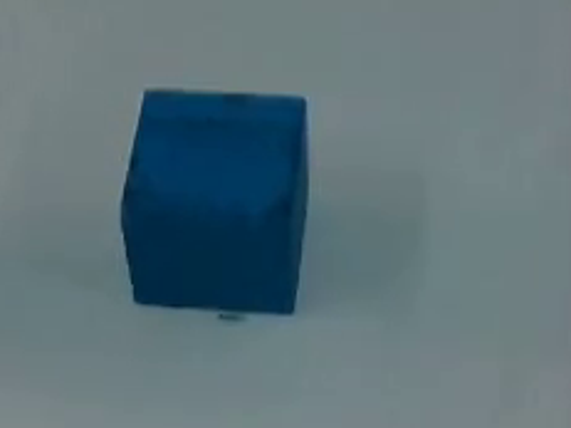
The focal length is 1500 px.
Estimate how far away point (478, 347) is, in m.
0.455
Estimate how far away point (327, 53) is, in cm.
53.9
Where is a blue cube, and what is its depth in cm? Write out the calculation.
Pixel: (218, 162)
Opposite edges: (210, 307), (219, 94)
Span in the image = √((219 - 210)² + (307 - 94)²) = 213 px
Actual span ≈ 6.5 cm
Depth = focal length · actual span / span in the image = 1500 · 6.5 / 213 = 45.8 cm
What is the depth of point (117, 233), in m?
0.494
